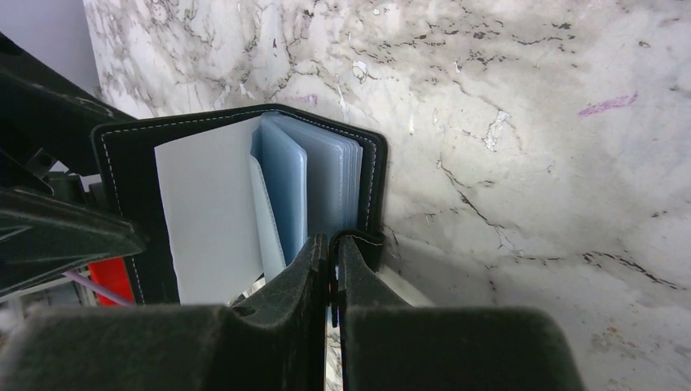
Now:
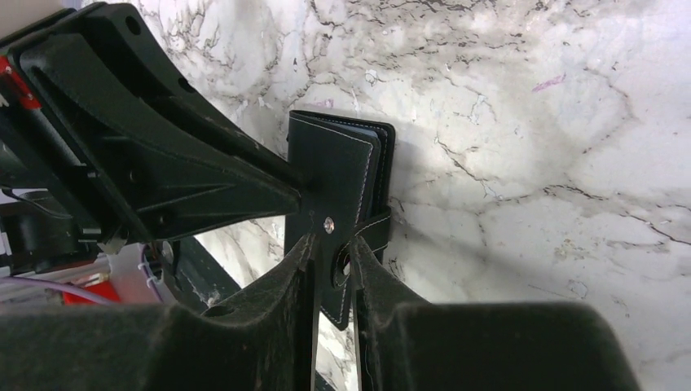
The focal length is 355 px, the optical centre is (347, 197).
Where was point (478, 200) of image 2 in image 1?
[490, 251]
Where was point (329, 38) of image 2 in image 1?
[310, 16]
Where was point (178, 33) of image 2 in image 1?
[160, 1]
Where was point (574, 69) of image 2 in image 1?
[652, 87]
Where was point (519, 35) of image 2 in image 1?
[566, 26]
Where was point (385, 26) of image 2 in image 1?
[376, 3]
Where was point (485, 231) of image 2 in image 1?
[497, 290]
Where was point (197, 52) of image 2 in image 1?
[178, 24]
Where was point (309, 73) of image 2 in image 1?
[290, 60]
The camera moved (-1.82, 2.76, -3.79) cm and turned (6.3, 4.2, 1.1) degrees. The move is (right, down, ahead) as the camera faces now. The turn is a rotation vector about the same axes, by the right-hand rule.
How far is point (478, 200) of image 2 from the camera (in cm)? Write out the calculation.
Match in image 1: (490, 251)
Lens distortion: small
Without the rotation = (490, 251) rotated by (-6.3, -4.2, -1.1) degrees = (465, 287)
Disparity in y = 287 - 200 = 87 px
Pixels from centre = 287 - 197 = 90 px
Depth = (focal length * move down - pixels from centre * move ahead) / disparity = (355 * 2.76 - 90 * (-3.79)) / 87 = (979.8 - (-341.1)) / 87 = 1320.9 / 87 = 15.2 cm
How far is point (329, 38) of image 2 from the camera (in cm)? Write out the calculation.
Match in image 1: (310, 16)
Lens distortion: small
Without the rotation = (310, 16) rotated by (-6.3, -4.2, -1.1) degrees = (283, 62)
Disparity in x = 283 - 329 = -46 px
Pixels from centre = 283 - 347 = -64 px
Depth = (focal length * move right - pixels from centre * move ahead) / disparity = (355 * (-1.82) - (-64) * (-3.79)) / (-46) = (-646.1 - 242.56) / (-46) = -888.66 / (-46) = 19.3 cm
